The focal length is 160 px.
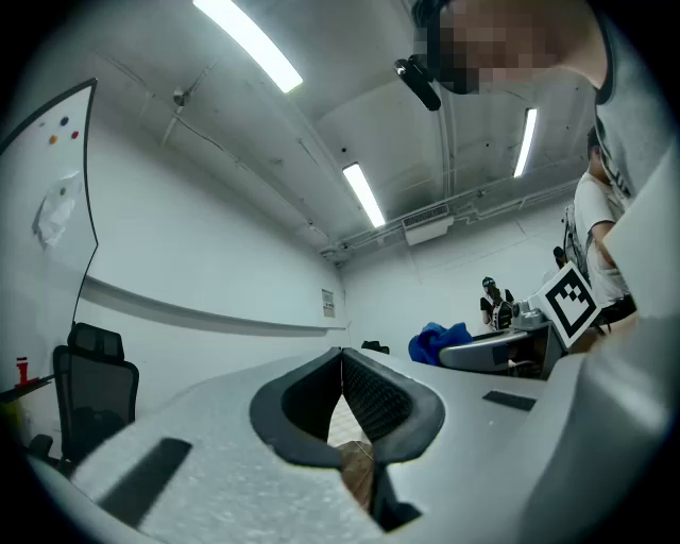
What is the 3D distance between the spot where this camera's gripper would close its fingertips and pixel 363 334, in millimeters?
3403

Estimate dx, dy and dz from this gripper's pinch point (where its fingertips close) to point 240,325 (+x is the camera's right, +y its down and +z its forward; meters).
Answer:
(-1.106, 0.583, 1.473)

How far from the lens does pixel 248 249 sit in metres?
1.833

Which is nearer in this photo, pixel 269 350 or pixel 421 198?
pixel 269 350

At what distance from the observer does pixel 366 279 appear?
358.7 centimetres

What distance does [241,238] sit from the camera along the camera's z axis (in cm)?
179.3

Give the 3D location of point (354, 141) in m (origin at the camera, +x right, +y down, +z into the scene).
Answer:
(0.213, -1.694, 1.787)

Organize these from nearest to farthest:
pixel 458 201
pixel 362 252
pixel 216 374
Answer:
pixel 216 374 < pixel 458 201 < pixel 362 252

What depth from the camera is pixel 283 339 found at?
6.667 ft

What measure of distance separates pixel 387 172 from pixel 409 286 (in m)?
2.166

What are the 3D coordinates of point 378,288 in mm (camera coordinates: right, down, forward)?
(877, 418, 3387)

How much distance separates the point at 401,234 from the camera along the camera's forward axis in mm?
3372

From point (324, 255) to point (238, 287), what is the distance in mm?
2116

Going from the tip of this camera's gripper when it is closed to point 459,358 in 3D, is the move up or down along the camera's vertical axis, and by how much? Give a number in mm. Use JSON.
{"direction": "down", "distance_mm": 33}

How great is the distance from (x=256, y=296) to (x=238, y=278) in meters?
0.296

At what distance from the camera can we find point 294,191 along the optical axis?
2.278 m

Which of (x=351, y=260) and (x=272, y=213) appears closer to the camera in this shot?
(x=272, y=213)

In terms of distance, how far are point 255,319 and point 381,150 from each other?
2.738 m

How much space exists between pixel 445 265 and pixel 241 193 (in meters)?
3.741

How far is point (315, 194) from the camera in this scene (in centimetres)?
239.4

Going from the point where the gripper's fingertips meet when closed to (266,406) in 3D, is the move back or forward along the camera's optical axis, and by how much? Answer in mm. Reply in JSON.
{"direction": "back", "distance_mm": 59}

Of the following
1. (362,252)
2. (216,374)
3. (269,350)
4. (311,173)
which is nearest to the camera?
(216,374)

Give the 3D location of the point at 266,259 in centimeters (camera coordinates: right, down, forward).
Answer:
(-97.7, -12.9, 205.5)

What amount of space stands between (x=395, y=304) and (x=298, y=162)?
118.56 inches

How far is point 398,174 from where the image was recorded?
2276mm

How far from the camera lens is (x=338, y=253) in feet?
11.498
